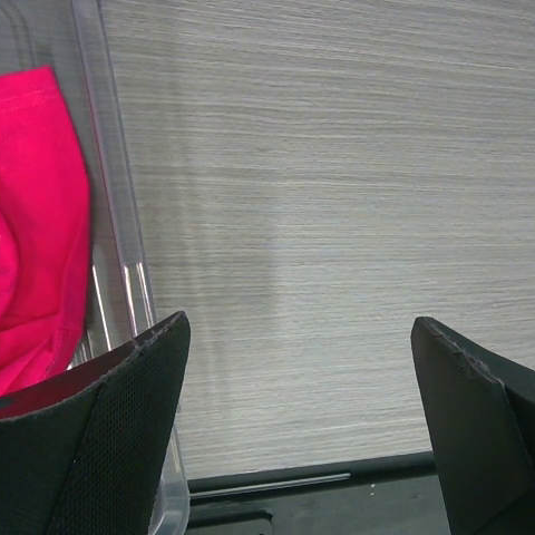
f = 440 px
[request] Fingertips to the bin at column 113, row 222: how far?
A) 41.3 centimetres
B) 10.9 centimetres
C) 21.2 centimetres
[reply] C
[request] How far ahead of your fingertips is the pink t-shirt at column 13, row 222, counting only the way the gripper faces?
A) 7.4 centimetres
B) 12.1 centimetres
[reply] B
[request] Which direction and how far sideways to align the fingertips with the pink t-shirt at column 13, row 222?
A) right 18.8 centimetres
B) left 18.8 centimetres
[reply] B
